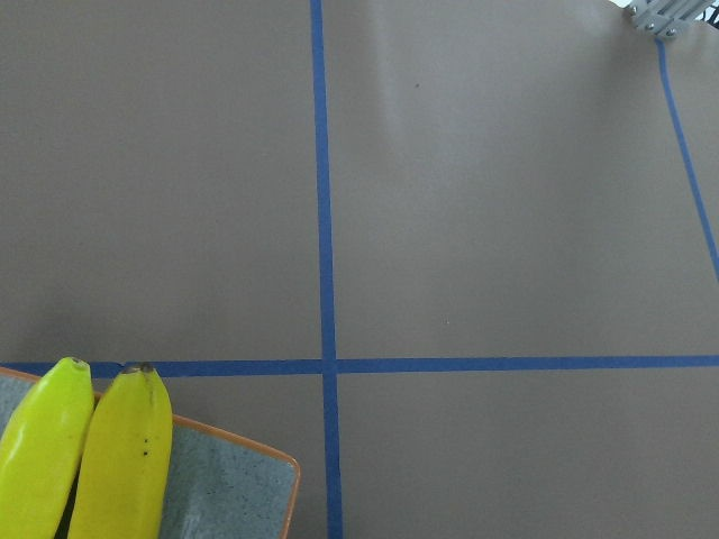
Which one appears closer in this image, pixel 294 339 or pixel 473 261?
pixel 294 339

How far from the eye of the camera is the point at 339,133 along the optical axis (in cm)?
42.9

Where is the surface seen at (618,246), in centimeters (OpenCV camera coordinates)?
(24.0, -2.4, 48.2)

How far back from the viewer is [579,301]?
45.0cm

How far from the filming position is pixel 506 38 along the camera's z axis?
0.522 meters

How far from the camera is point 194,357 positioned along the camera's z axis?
341 mm

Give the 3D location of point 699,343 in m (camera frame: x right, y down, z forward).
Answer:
(0.311, 0.065, 0.477)

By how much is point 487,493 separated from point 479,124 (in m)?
0.312

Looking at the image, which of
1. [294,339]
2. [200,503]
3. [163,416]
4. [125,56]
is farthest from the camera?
[125,56]

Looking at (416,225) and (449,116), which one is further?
(449,116)

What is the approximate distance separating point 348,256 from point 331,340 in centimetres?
6.7

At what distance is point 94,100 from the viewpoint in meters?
0.374

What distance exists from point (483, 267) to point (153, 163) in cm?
26.7

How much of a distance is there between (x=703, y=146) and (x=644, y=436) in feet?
1.101

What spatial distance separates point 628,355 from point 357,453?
256 mm

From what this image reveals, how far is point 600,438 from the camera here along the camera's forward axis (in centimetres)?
41.4

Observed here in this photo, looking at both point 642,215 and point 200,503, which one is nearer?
point 200,503

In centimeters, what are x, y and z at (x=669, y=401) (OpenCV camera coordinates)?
(26.5, 11.1, 44.6)

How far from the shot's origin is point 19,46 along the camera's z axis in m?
0.370

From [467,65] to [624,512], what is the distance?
1.332 feet

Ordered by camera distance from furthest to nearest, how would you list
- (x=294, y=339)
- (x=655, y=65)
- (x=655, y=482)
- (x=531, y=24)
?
(x=655, y=65) → (x=531, y=24) → (x=655, y=482) → (x=294, y=339)

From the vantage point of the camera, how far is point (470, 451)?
14.89 inches

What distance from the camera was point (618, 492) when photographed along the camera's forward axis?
0.404m
